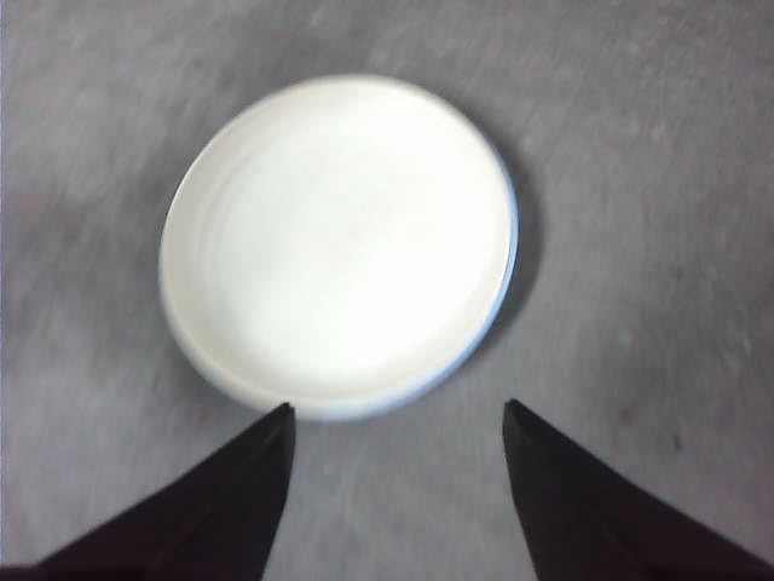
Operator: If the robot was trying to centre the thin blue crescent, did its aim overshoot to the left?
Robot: yes
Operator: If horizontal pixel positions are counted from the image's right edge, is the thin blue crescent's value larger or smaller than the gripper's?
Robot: smaller
